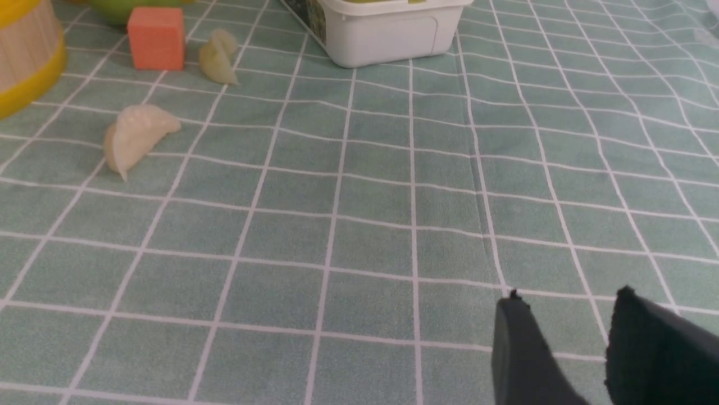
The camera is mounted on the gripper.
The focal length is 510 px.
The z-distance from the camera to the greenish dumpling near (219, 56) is 38.9cm.
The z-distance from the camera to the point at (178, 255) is 26.6cm.
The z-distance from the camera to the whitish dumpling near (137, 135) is 30.9cm.
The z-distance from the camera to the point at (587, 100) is 43.8cm.
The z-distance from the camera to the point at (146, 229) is 27.5cm.
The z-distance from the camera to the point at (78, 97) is 35.6cm.
